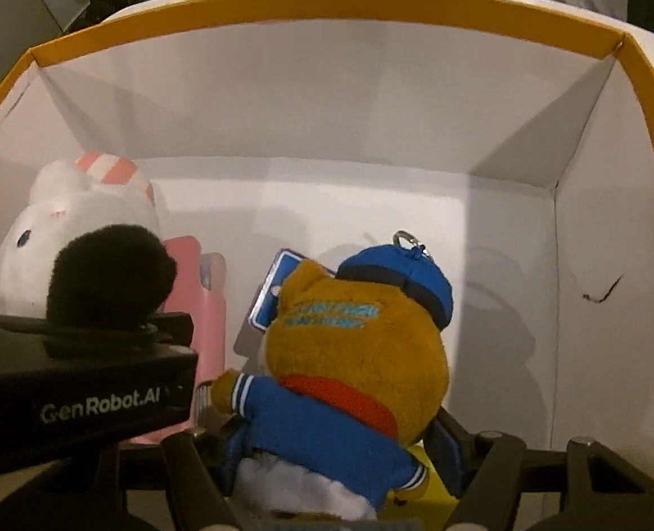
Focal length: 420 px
Query: I'd like the distance from the camera to the spot at (162, 172). Give it in mm.
Result: 259 mm
Query: I'd like the distance from the camera to the spot at (530, 38). Give it in mm.
Result: 142 mm
Query: I'd like the distance from the camera to the spot at (636, 476). Give it in mm.
Result: 62 mm
